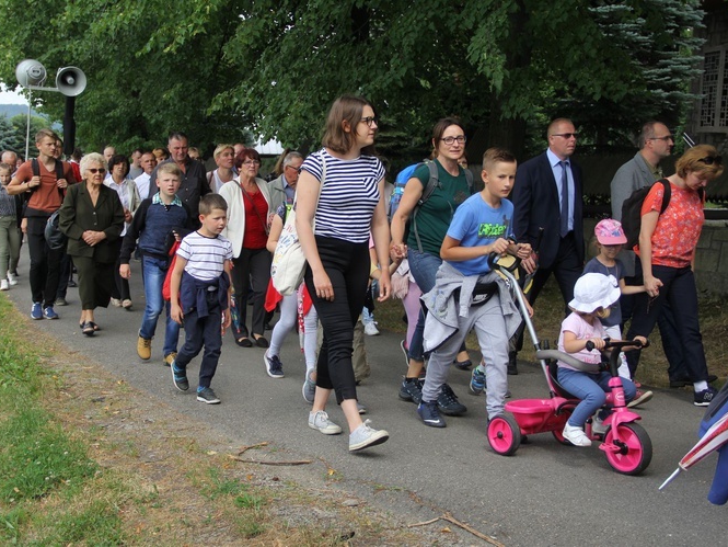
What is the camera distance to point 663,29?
13.3 meters

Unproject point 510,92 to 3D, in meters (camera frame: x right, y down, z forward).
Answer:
(1.73, -2.13, 11.40)

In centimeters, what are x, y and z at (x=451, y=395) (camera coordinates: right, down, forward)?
(63, 87, 695)

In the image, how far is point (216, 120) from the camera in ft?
68.1

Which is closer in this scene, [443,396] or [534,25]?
[443,396]

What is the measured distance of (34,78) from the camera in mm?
16890

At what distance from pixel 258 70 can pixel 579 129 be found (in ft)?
20.2

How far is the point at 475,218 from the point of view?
6233mm

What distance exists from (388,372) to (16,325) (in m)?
4.31

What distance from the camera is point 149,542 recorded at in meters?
4.34

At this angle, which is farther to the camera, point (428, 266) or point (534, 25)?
point (534, 25)

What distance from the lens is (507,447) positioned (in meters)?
5.74

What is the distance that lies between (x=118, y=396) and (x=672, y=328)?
4350 mm

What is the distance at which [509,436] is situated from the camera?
5.71 m

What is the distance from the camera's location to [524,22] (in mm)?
11677

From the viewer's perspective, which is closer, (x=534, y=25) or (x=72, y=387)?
(x=72, y=387)

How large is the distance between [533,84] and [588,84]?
68cm

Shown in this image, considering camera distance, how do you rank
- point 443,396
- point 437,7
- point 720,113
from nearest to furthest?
point 443,396 < point 437,7 < point 720,113

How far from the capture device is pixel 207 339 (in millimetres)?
7192

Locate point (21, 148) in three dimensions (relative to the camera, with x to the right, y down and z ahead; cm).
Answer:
(-2282, -831, 6437)

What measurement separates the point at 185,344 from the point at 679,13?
1172 cm

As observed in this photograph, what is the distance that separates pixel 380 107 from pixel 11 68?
44.9ft

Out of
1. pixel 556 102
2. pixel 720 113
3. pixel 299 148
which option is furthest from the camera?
pixel 720 113
